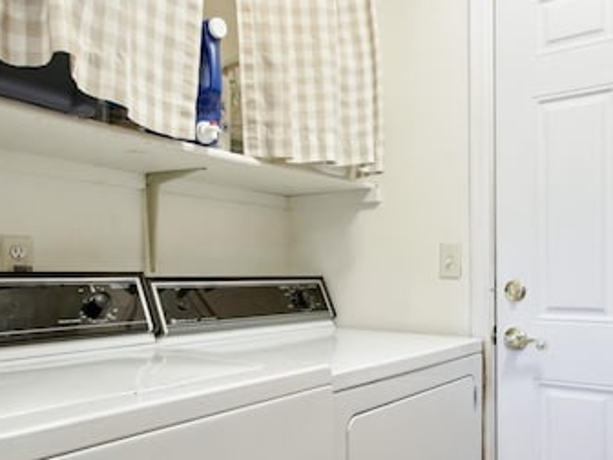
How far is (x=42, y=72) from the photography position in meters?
1.21

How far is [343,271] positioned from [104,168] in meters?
0.91

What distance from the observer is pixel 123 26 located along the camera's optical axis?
4.02ft

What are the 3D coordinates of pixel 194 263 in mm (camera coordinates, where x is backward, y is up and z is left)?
(-1938, -123, 379)

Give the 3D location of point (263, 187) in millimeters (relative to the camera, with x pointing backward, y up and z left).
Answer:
(-2068, 150, 149)

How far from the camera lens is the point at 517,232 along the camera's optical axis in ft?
5.66

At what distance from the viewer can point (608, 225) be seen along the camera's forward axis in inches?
61.3

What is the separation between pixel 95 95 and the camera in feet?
3.84

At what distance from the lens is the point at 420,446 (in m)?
1.37

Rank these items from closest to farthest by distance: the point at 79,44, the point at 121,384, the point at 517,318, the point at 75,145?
the point at 121,384, the point at 79,44, the point at 75,145, the point at 517,318

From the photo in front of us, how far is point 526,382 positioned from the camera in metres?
1.67

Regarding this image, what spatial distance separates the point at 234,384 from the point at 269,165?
0.89m

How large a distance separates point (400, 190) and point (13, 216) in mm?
1201

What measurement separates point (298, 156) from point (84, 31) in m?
0.65

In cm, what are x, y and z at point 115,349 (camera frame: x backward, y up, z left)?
(-137, -30, 46)

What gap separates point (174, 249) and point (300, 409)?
1000mm

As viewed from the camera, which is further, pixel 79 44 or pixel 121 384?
pixel 79 44

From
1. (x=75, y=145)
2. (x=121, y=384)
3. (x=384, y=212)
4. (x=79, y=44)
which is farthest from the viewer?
(x=384, y=212)

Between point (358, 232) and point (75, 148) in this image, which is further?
point (358, 232)

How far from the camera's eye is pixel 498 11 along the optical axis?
181cm

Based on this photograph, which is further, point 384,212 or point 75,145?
point 384,212

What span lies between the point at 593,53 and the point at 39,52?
145cm

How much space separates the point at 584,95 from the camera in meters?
1.63
